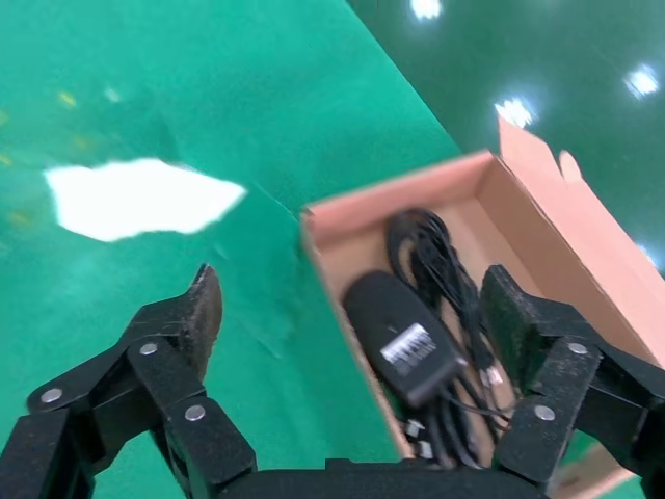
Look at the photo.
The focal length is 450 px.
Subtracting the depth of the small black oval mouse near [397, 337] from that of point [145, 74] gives 16.8 centimeters.
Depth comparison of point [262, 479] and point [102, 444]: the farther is point [102, 444].
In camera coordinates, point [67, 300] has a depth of 32.8 centimeters.
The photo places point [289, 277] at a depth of 35.9 centimeters.
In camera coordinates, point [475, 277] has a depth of 37.9 centimeters.
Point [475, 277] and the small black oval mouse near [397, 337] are 12.8 centimeters apart.
